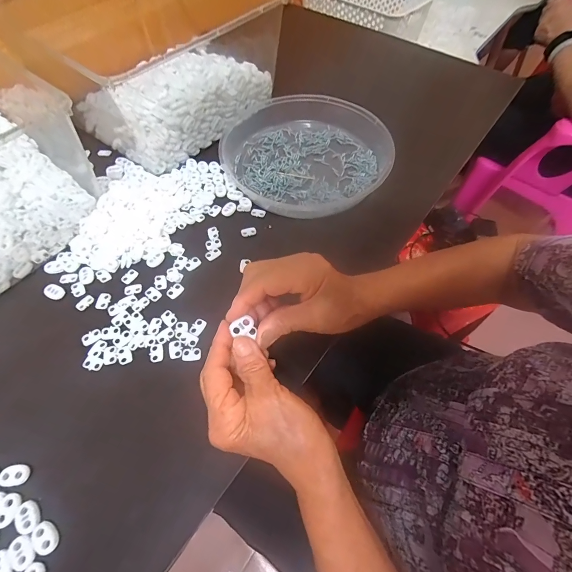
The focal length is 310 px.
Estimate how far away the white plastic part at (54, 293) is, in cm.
34.4
